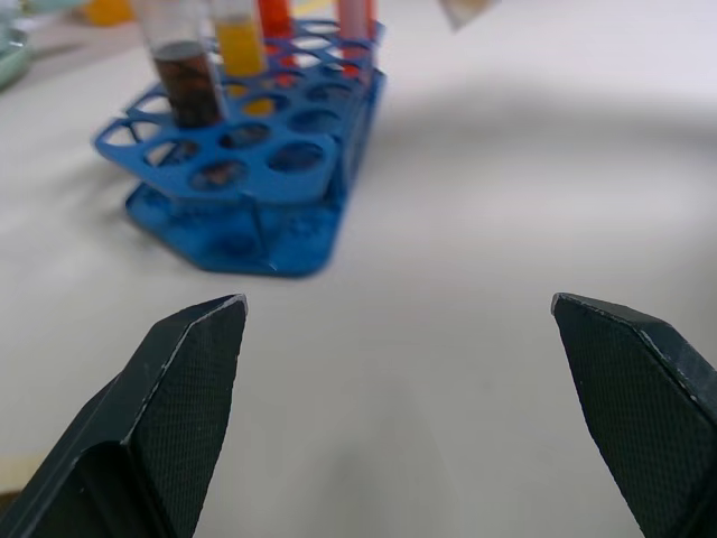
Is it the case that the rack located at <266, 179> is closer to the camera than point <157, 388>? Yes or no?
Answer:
no
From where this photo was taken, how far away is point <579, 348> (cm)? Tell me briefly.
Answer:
The z-distance from the camera to point <579, 348> is 9.1 cm.
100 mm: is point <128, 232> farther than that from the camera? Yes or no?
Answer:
yes
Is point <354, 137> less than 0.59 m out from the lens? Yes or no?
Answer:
yes
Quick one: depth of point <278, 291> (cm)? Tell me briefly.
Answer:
The distance between the lens and point <278, 291> is 20.8 cm.
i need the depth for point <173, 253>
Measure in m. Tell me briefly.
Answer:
The camera sees point <173, 253> at a depth of 0.231 m.
